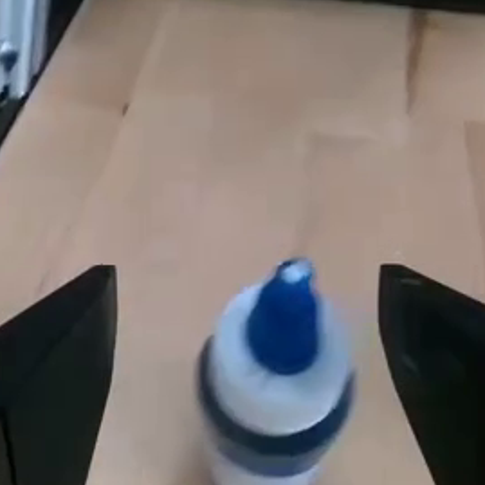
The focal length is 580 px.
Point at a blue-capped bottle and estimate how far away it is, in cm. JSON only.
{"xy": [274, 368], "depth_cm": 10.5}
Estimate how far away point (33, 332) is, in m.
0.08
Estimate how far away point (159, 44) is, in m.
0.31
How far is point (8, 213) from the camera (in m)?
0.25
